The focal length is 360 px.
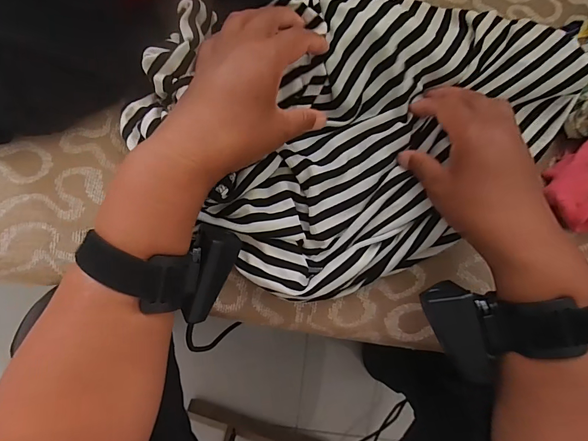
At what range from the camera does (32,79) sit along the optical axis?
257 millimetres

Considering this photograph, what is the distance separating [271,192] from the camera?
30.7 centimetres

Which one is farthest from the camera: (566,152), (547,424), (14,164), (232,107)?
(566,152)

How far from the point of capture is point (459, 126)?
29.6 cm

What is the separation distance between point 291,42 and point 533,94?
0.805 ft

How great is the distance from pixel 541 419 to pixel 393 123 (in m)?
0.248

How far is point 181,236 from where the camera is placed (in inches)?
8.74

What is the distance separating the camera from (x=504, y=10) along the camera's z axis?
1.316 ft

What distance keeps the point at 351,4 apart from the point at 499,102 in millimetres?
152

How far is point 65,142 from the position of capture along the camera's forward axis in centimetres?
30.7

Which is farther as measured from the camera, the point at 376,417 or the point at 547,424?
the point at 376,417

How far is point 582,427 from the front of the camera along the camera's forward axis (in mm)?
247

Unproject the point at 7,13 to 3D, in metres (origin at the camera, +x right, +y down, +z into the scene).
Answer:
(-0.206, -0.149, 0.234)

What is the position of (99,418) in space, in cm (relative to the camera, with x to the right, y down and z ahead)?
(-10.9, 11.1, 19.4)

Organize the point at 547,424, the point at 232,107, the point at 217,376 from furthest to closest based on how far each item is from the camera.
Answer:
the point at 217,376, the point at 547,424, the point at 232,107

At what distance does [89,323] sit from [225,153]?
0.129 m

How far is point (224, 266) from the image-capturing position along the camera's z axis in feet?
0.891

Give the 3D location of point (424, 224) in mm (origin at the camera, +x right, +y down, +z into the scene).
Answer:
(116, 3, 340)

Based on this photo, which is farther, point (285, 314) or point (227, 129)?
point (285, 314)

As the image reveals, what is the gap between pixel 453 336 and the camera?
11.54 inches

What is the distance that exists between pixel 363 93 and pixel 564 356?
24.6 centimetres

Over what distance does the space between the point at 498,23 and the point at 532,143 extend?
0.392 ft

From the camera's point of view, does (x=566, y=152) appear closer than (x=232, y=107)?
No
